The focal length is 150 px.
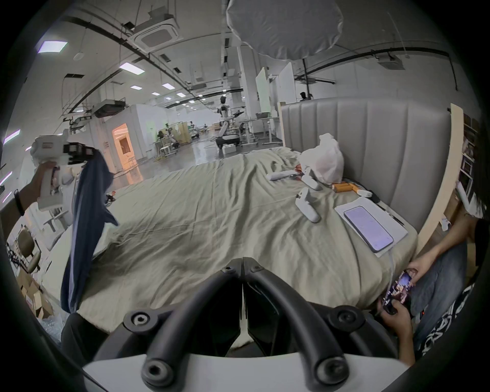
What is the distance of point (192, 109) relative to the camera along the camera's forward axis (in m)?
6.298

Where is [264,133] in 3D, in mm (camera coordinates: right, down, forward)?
(653, -2162, 4654)

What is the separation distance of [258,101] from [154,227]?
5864 mm

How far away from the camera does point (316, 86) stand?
6524 millimetres

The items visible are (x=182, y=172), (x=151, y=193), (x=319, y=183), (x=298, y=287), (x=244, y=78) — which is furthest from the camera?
(x=244, y=78)

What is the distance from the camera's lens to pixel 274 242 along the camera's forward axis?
0.343 metres

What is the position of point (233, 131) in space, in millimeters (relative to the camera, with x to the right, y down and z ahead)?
(-413, -2225, 4636)

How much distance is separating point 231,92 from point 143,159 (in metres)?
5.375

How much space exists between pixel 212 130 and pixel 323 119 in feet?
22.638

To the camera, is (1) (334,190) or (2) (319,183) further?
(2) (319,183)

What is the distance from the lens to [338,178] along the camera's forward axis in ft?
1.611

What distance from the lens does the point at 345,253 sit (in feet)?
0.865

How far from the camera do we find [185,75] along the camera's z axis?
208.16 inches

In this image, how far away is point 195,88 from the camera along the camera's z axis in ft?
19.137

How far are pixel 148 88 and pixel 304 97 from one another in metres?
7.226

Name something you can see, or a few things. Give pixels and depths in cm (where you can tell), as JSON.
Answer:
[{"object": "phone", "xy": [400, 288]}, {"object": "grey headboard", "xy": [384, 137]}, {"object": "shirt", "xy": [85, 217]}, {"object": "white bag", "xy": [323, 158], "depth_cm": 49.5}]

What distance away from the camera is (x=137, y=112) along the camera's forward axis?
15.605 ft

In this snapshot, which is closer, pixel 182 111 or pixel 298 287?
pixel 298 287
